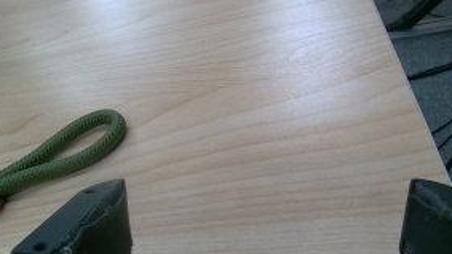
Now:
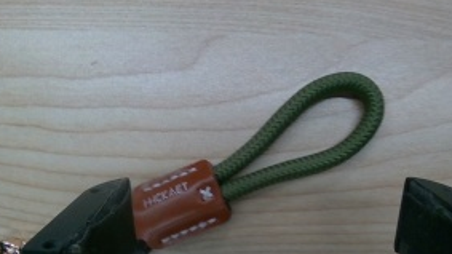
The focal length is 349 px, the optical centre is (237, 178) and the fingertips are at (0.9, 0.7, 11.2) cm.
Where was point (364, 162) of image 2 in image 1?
[112, 163]
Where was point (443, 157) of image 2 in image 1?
[169, 151]
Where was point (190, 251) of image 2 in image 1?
out of view
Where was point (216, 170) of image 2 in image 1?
out of view
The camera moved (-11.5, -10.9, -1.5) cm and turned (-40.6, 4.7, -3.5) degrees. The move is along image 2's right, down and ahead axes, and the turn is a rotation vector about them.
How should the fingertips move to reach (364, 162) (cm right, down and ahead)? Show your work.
Match in image 1: (112, 163)
Lens distortion: small
With the camera's turn undone = (112, 163) rotated by (40.6, -4.7, 3.5) degrees = (32, -171)
Shift in y = -171 − 162 = -333 px
Pixels from centre = -171 − 178 = -349 px
Depth = (focal length × move down − pixels from centre × move ahead) / shift = (349 × (-10.9) − (-349) × (-1.5)) / (-333) = (-3804.1 − 523.5) / (-333) = -4327.6 / (-333) = 13.0 cm
Right of the camera = (x − centre x) × depth / focal length = (364 − 237) × 13.0 / 349 = 4.7 cm
Down from the camera = (y − centre y) × depth / focal length = (162 − 178) × 13.0 / 349 = -0.6 cm
Offset = (right, down, depth) − fingertips = (4.7, -0.6, 13.0) − (0.9, 0.7, 11.2) = (3.8, -1.3, 1.8) cm
Between the fingers? no
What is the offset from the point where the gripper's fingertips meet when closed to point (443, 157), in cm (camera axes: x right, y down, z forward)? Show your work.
Match in image 1: (169, 151)
Lens distortion: small
With the camera's turn undone = (169, 151) rotated by (40.6, -4.7, 3.5) degrees = (114, -186)
Shift in y = -186 − 157 = -343 px
Pixels from centre = -186 − 178 = -364 px
Depth = (focal length × move down − pixels from centre × move ahead) / shift = (349 × (-10.9) − (-364) × (-1.5)) / (-343) = (-3804.1 − 546) / (-343) = -4350.1 / (-343) = 12.7 cm
Right of the camera = (x − centre x) × depth / focal length = (443 − 237) × 12.7 / 349 = 7.5 cm
Down from the camera = (y − centre y) × depth / focal length = (157 − 178) × 12.7 / 349 = -0.8 cm
Offset = (right, down, depth) − fingertips = (7.5, -0.8, 12.7) − (0.9, 0.7, 11.2) = (6.6, -1.5, 1.5) cm
Between the fingers? no
